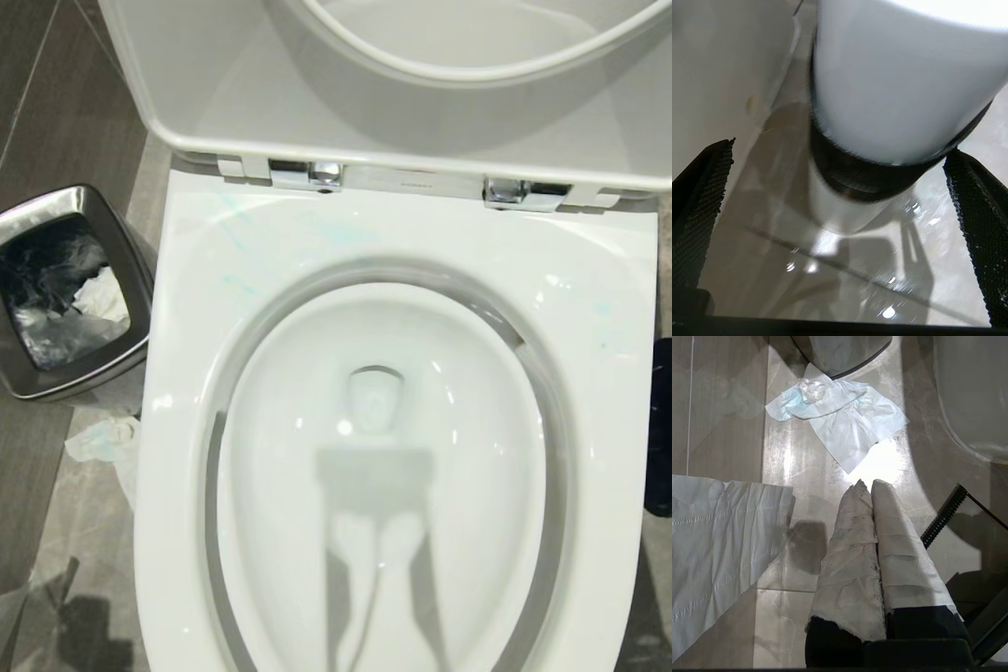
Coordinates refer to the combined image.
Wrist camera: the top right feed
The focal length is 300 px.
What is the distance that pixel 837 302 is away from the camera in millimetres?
255

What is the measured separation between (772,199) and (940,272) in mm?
162

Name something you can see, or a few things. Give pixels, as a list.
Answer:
- black band (865, 175)

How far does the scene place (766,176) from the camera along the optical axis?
0.931ft

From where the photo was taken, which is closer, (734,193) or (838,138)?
(838,138)

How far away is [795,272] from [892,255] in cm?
8.6

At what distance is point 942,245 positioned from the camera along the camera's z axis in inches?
10.95

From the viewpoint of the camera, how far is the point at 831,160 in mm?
117

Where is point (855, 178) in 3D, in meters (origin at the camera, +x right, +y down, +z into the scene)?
(0.006, 0.004, 0.120)

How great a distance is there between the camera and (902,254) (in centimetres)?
27.3

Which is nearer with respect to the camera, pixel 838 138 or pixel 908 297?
pixel 838 138

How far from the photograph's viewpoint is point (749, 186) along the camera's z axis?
28.0 centimetres

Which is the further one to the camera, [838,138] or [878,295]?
[878,295]

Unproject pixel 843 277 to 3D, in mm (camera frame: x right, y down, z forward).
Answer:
(3, 95, 262)

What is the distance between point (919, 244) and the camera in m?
0.277

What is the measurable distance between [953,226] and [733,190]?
0.674ft

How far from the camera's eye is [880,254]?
271 millimetres

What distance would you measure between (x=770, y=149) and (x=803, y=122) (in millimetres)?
43
